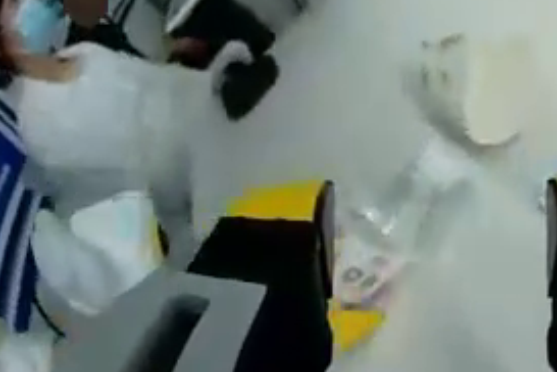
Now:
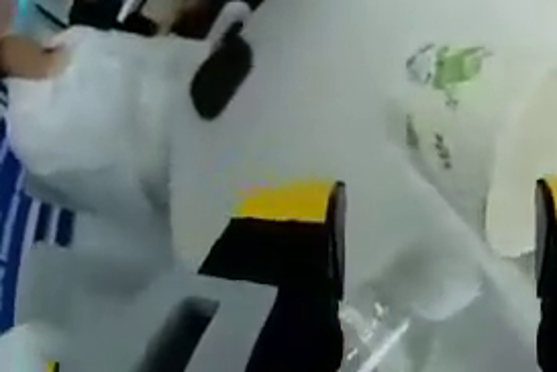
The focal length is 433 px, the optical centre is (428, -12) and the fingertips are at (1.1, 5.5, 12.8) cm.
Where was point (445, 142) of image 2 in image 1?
[446, 73]
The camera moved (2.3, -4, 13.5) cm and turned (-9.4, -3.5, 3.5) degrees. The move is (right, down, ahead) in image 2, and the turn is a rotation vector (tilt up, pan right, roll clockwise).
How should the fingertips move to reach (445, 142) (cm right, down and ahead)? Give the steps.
In image 1: (446, 73)
Lens distortion: small
Corrected for the turn = (446, 73) rotated by (9.4, 3.5, -3.5) degrees = (475, -1)
Parallax in y = -1 - 142 = -143 px
Pixels from centre = -1 - (-12) = 11 px
Depth = (focal length × move down - pixels from centre × move ahead) / parallax = (433 × (-4) - 11 × 13.5) / (-143) = (-1732 - 148.5) / (-143) = -1880.5 / (-143) = 13.2 cm
Right of the camera ≈ 0.5 cm
Down from the camera ≈ 4.9 cm
Offset = (right, down, depth) - fingertips = (0.5, 4.9, 13.2) - (1.1, 5.5, 12.8) = (-0.6, -0.6, 0.4) cm
Between the fingers? yes
